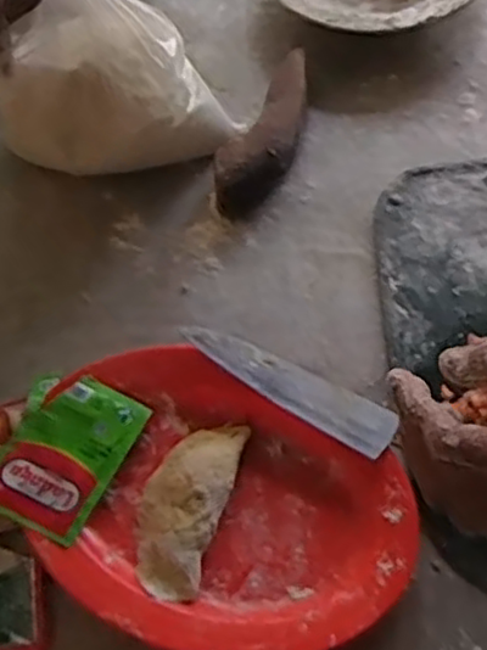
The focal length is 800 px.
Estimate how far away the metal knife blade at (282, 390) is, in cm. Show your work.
Endpoints: (182, 327), (391, 444)
Real size ≈ 14.4 cm
Size in the image = √((391 − 182)² + (444 − 327)²) = 240 px
Distance = focal length × real size / size in the image = 800 × 14.4 / 240 = 48.0 cm
